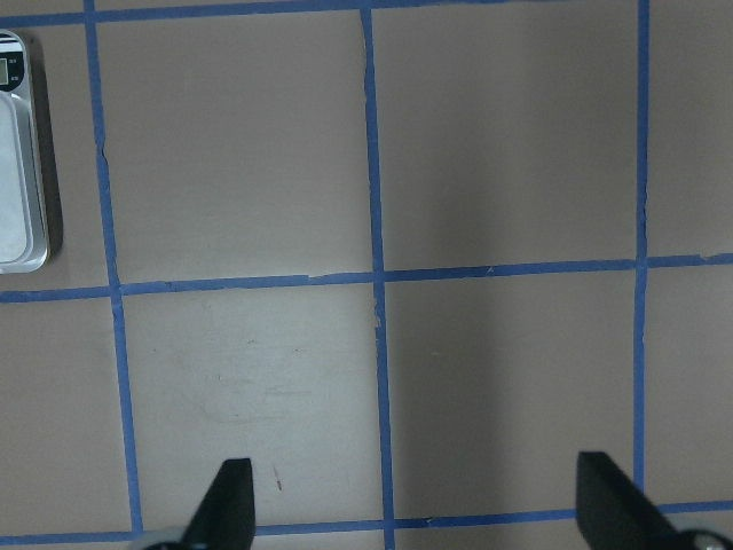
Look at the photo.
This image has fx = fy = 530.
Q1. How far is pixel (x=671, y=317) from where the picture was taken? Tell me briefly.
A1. 0.492 m, roughly.

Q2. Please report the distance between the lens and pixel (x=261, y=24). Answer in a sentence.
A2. Its depth is about 0.464 m.

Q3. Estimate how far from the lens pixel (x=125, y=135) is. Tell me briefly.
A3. Looks like 0.473 m.

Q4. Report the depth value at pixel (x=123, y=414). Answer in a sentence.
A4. The depth is 0.497 m.

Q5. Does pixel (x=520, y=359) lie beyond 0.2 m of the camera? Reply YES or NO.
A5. YES

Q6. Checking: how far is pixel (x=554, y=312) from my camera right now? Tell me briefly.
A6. Roughly 0.491 m.

